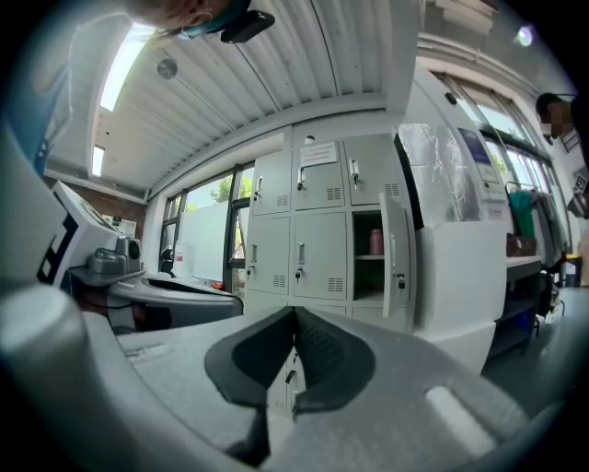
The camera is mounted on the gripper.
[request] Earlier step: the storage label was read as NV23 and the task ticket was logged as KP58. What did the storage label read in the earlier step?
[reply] The storage label read NV23.
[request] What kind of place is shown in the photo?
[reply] An indoor room with lockers
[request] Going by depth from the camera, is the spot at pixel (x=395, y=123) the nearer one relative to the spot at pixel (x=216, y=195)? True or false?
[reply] true
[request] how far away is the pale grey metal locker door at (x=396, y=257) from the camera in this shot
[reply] ~42.1cm
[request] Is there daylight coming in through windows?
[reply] Yes, daylight is coming in through windows.
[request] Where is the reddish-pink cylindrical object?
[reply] It is on a shelf inside the open locker compartment.
